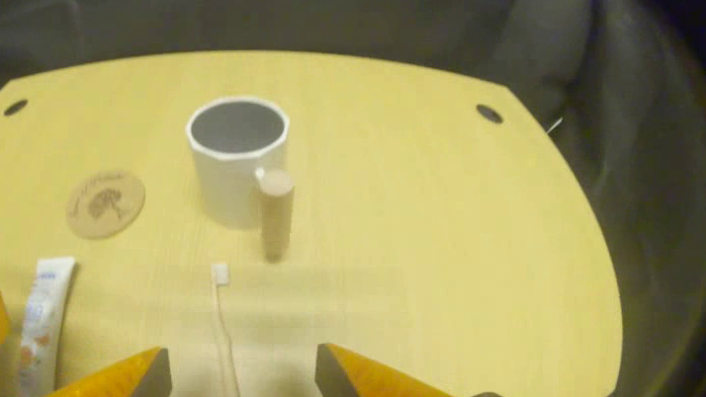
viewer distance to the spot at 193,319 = 22.0 centimeters
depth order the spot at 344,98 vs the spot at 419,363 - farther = the spot at 344,98
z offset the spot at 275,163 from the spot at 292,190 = 4.4 centimeters
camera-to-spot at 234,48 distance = 53.5 centimeters
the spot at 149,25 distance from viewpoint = 43.8 centimeters
